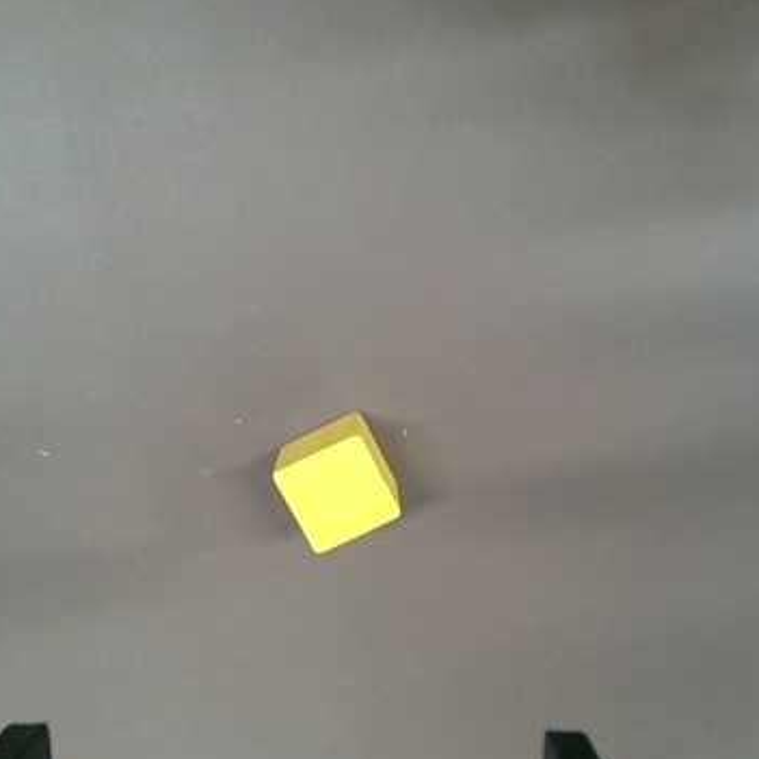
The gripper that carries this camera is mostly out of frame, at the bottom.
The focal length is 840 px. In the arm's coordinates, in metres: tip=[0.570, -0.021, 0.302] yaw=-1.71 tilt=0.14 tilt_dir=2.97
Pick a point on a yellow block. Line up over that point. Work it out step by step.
Yellow block: pixel (338, 485)
Spot straight below the gripper: (335, 428)
Gap right in the picture ≈ 0.001 m
Gap up in the picture ≈ -0.025 m
Picture right, in the arm's axes = (cos(yaw), sin(yaw)) = (cos(-1.71), sin(-1.71)) = (-0.139, -0.990)
Picture up, in the arm's axes = (-sin(yaw), cos(yaw)) = (0.990, -0.139)
Move = gap right * picture right + gap up * picture up = 0.001 * (-0.139, -0.990) + (-0.025) * (0.990, -0.139) = (-0.025, 0.002) m
Target = tip + move = (0.570, -0.021) + (-0.025, 0.002) = (0.545, -0.019) m
Length of the move = sqrt((-0.025)^2 + 0.002^2) = 0.025 m
Lined up already (within 0.02 m)? 0.025 >= 0.02, so no
